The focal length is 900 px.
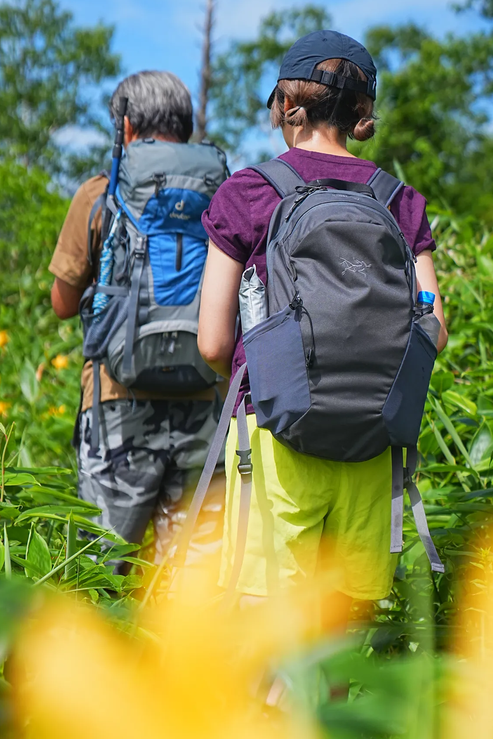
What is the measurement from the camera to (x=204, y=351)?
79.1 inches

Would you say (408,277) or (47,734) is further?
(408,277)

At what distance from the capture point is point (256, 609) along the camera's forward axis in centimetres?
38

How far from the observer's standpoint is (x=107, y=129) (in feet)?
114

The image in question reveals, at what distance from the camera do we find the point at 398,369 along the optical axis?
1785 mm

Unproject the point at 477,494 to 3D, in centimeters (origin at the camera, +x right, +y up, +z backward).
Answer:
(57, -31, -219)

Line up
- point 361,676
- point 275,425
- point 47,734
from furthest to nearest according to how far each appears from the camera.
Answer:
point 275,425 > point 361,676 > point 47,734

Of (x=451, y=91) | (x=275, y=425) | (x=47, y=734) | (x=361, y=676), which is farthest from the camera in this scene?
(x=451, y=91)

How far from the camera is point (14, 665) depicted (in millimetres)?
528

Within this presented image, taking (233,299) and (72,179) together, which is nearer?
(233,299)

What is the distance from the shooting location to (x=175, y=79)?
2764mm

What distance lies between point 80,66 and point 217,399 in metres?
34.4

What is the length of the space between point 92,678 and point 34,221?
26.9 feet

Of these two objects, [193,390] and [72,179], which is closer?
[193,390]

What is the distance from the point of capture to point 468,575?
2.26 meters

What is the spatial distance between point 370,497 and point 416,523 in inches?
5.2

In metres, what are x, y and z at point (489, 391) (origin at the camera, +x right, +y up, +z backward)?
(0.73, -0.07, -2.71)

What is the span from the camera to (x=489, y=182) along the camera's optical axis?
26669 mm

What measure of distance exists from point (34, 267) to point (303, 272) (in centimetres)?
635

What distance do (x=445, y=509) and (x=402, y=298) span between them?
0.72m

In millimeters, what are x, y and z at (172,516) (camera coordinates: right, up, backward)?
(-230, -456, -2796)

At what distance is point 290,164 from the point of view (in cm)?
198

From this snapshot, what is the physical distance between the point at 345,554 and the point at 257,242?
0.70 meters
